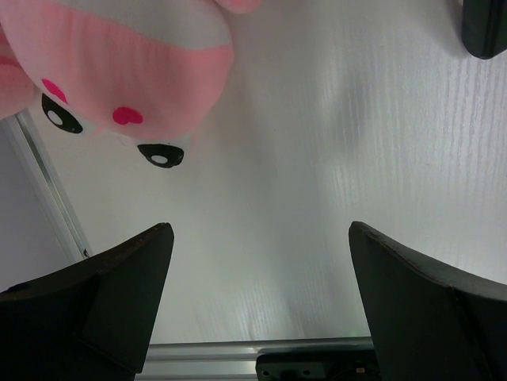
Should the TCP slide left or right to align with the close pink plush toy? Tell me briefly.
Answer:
Left.
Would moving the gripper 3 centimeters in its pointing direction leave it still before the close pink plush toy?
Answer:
Yes
